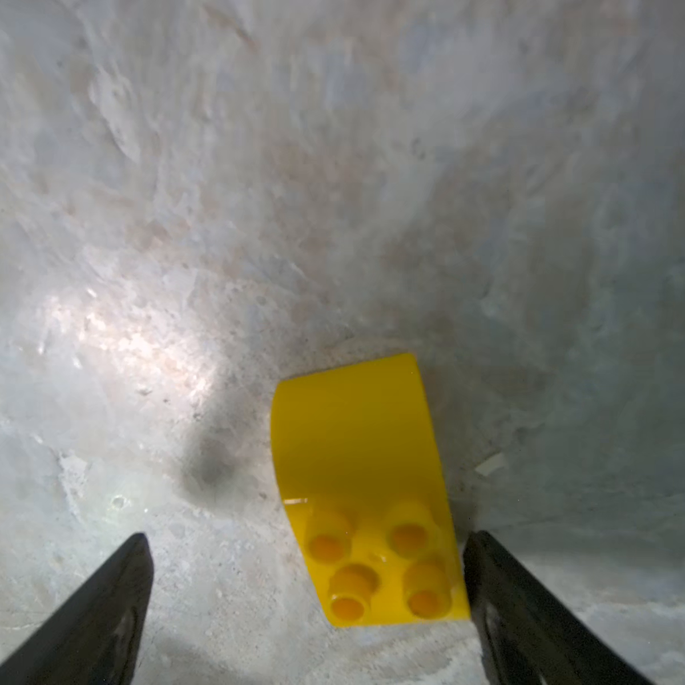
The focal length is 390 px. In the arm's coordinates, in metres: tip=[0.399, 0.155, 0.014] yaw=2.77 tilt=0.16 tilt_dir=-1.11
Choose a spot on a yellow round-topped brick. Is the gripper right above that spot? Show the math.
Yellow round-topped brick: at (364, 487)
Where the gripper would land: (306, 521)
Offset right in the image: about 0.013 m
Offset up in the image: about 0.029 m
Image right, in the arm's axes = (cos(yaw), sin(yaw)) = (cos(2.77), sin(2.77)) = (-0.932, 0.363)
Image up, in the arm's axes = (-sin(yaw), cos(yaw)) = (-0.363, -0.932)
Move = offset right * image right + offset up * image up = 0.013 * (-0.932, 0.363) + 0.029 * (-0.363, -0.932) = (-0.023, -0.022) m
New position = tip + move = (0.399, 0.155) + (-0.023, -0.022) = (0.376, 0.133) m
Length of the move = sqrt((-0.023)^2 + (-0.022)^2) = 0.032 m
Lined up (within 0.02 m)? 0.032 >= 0.02, so no
